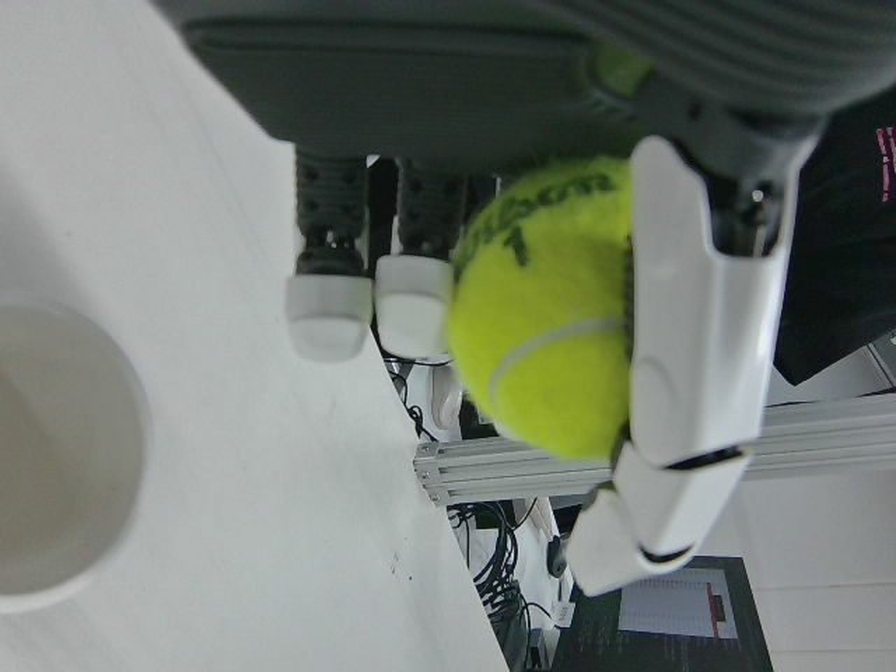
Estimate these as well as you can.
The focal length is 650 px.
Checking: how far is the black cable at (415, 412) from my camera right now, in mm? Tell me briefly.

869 mm from the camera.

